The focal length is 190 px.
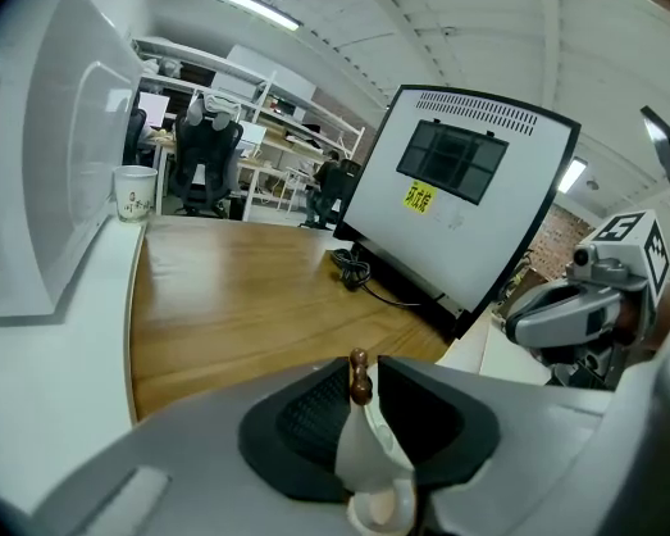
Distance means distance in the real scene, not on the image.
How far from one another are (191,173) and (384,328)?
170.9 cm

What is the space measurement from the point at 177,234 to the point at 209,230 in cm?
6.9

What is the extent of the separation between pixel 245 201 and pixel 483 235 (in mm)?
2221

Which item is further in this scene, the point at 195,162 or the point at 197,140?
the point at 195,162

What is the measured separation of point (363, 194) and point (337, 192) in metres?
2.088

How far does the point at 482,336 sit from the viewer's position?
41.9 centimetres

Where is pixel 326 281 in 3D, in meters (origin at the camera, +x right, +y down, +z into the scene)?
(-0.018, 0.027, 0.384)

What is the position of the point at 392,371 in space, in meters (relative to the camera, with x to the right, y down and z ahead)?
(0.029, 0.054, 0.091)

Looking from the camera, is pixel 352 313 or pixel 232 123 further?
pixel 232 123

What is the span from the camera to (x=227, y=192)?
153.5 cm

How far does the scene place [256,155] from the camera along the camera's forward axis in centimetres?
191.8

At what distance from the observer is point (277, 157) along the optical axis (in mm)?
3080

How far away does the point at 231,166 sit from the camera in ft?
4.607

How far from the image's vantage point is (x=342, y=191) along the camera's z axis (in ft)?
7.860

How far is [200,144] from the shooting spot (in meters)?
1.121

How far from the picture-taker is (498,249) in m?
0.263

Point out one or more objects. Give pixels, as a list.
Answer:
- white spoon (367, 435)

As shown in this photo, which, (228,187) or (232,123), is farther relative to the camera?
(228,187)
